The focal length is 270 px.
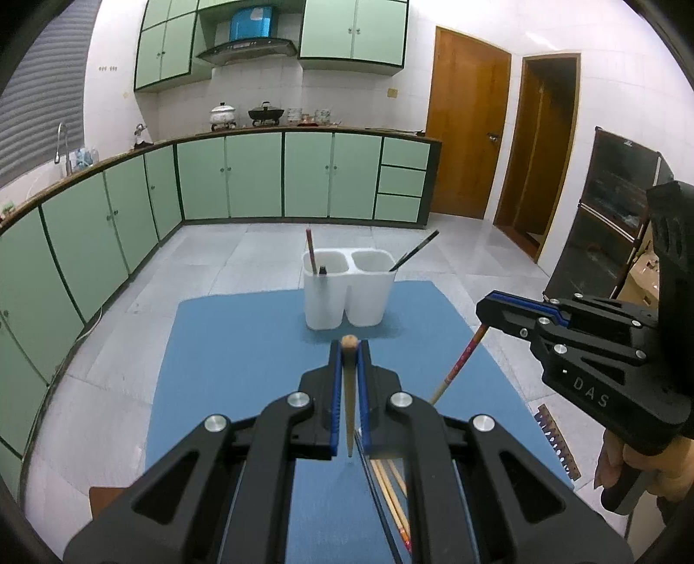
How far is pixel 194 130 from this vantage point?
6.544 feet

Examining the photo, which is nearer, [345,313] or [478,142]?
[345,313]

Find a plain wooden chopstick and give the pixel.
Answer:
(349, 391)

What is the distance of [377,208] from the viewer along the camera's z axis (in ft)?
6.917

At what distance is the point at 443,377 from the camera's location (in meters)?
0.396

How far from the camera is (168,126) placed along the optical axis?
1.900 metres

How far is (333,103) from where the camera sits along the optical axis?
79.79 inches

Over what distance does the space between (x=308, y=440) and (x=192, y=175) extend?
92.90 inches

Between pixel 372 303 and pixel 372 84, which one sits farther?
pixel 372 84

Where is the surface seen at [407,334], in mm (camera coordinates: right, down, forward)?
(106, 91, 473)

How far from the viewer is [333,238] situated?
1938 mm

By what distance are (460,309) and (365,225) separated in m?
1.145

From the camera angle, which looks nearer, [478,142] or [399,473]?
[399,473]

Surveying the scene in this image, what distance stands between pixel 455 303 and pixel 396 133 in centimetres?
131.7

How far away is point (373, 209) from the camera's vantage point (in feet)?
6.928

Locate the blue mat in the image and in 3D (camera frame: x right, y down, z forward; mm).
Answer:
[243,347], at (-177, 105, 414)

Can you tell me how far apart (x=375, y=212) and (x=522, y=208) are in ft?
6.027

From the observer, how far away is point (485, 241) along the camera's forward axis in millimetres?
2215

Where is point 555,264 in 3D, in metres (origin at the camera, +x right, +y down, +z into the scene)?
(1.741, -0.166, 1.745)

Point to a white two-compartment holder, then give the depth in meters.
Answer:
[349,292], 0.435 meters
